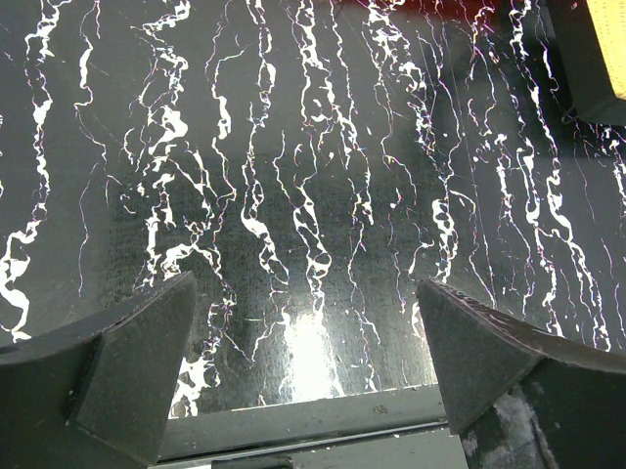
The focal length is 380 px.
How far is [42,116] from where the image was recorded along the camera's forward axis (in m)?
0.38

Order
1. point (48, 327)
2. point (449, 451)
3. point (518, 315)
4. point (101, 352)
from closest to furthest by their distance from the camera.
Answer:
point (101, 352)
point (48, 327)
point (449, 451)
point (518, 315)

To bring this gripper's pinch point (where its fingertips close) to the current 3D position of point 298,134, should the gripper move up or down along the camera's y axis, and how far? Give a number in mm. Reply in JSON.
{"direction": "up", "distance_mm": 137}

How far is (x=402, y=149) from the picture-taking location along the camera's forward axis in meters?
0.46

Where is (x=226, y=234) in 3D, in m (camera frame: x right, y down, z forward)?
(-0.089, -0.004, 0.386)

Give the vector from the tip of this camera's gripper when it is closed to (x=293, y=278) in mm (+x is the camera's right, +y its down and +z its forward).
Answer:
(-19, 23, 241)

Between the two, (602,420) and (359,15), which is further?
(359,15)

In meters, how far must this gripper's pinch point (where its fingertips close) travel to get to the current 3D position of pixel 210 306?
0.24

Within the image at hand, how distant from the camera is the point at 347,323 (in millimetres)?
391

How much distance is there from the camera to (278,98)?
438 millimetres

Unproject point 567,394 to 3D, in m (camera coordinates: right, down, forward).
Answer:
(0.045, 0.028, 0.067)

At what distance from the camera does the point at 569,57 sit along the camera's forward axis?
0.51 metres

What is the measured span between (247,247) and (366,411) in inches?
7.97

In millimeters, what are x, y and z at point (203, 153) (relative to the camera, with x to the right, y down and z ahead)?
(-117, -89, 402)

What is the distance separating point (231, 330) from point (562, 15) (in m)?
0.59

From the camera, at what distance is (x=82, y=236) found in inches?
14.01

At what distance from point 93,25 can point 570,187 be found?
0.61m

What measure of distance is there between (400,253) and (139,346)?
355 mm

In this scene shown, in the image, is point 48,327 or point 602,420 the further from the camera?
point 48,327

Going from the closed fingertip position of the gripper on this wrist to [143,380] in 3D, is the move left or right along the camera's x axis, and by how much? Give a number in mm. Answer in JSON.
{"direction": "left", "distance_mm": 44}

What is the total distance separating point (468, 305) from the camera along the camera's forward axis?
0.11m

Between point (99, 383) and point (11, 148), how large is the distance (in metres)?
0.39

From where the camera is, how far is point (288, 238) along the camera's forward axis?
1.310 ft

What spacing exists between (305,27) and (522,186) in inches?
13.38

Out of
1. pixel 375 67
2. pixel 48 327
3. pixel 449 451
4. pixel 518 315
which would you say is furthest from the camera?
pixel 375 67

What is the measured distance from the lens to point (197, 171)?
396 millimetres
